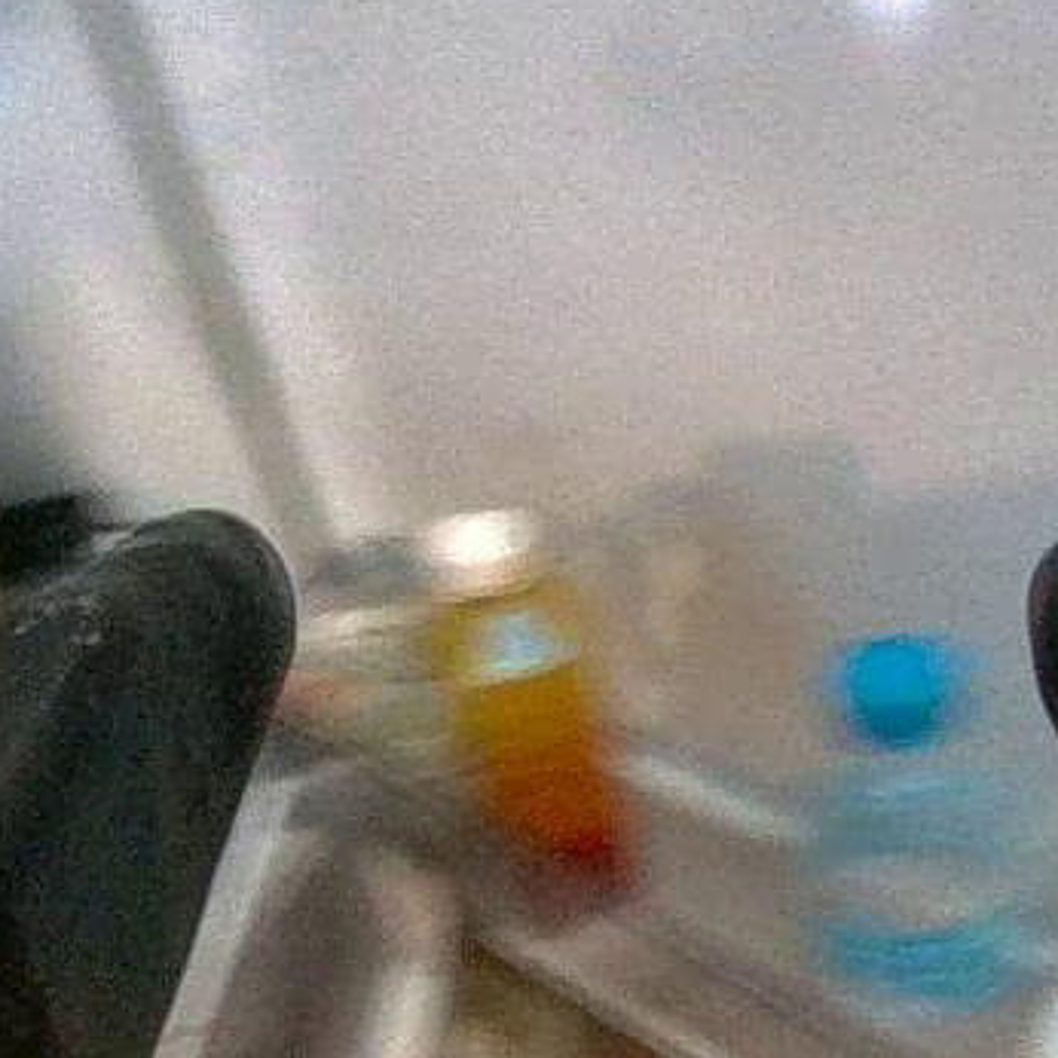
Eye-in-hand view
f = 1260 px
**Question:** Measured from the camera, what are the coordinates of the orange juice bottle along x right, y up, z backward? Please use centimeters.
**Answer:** -2.9, -2.9, -43.3

